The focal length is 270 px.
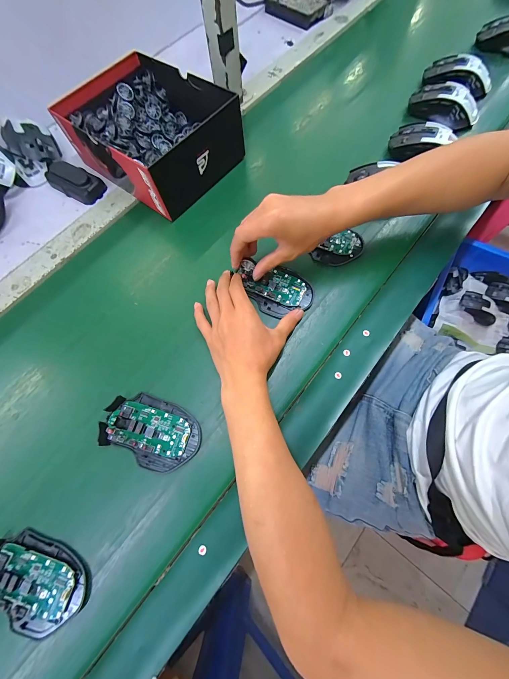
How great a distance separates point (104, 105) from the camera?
1.497 ft

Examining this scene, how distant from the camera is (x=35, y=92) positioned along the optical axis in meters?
0.721

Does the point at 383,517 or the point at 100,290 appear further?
the point at 383,517

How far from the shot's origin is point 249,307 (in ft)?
1.037

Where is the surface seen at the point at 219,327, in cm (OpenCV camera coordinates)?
(-4.2, -1.5, 32.2)

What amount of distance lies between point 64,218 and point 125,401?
34.6 cm

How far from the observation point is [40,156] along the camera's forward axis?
0.461m

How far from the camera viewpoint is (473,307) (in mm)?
716

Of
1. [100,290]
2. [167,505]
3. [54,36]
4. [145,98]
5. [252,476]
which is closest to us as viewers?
[252,476]

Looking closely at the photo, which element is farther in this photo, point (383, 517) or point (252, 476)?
point (383, 517)

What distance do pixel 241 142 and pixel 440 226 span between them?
1.113ft

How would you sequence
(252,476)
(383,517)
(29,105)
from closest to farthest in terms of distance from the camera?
(252,476)
(383,517)
(29,105)

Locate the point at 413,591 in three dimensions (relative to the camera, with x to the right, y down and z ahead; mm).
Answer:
(491, 778, 822)

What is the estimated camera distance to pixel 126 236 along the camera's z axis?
42.7 cm

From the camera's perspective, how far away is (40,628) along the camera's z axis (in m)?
0.257

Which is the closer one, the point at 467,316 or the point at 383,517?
the point at 383,517

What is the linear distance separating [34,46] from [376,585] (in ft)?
5.703

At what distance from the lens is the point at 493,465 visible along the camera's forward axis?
0.314 meters

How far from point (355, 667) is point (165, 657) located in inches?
7.04

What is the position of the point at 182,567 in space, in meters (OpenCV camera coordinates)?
(-0.074, 0.233, 0.272)

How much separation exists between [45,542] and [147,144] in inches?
23.00

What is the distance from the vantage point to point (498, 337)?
28.08 inches

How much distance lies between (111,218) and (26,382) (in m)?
0.279
